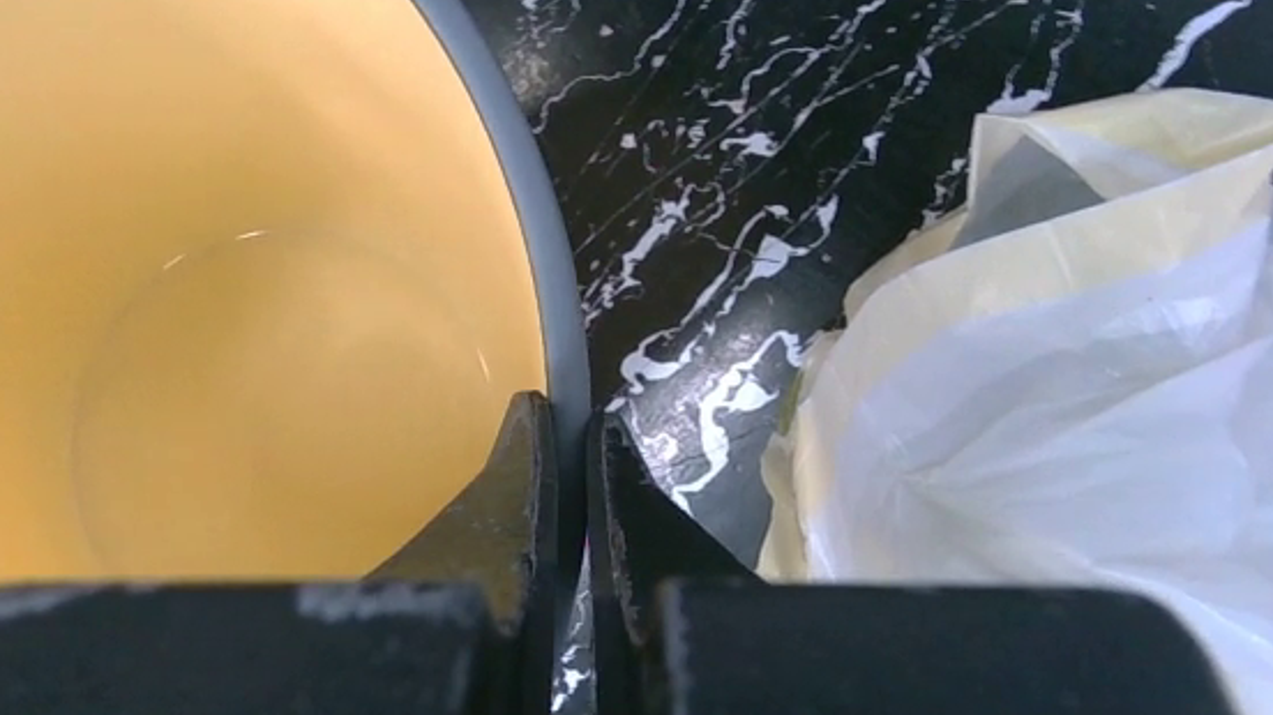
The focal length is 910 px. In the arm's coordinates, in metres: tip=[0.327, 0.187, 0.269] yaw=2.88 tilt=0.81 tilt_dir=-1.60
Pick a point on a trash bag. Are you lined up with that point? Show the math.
Trash bag: at (1061, 395)
Where the gripper would land, going straight down: (721, 301)
Error right in the image ≈ 0.124 m
Error up in the image ≈ -0.027 m
Image right, in the arm's axes = (cos(yaw), sin(yaw)) = (cos(2.88), sin(2.88)) = (-0.966, 0.259)
Image up, in the arm's axes = (-sin(yaw), cos(yaw)) = (-0.259, -0.966)
Move = error right · image right + error up · image up = 0.124 · (-0.966, 0.259) + (-0.027) · (-0.259, -0.966) = (-0.113, 0.058) m
Goal = tip + move = (0.327, 0.187) + (-0.113, 0.058) = (0.214, 0.245) m
Distance to move = √((-0.113)² + 0.058²) = 0.127 m
Lined up (within 0.02 m)? 0.127 ≥ 0.02, so no
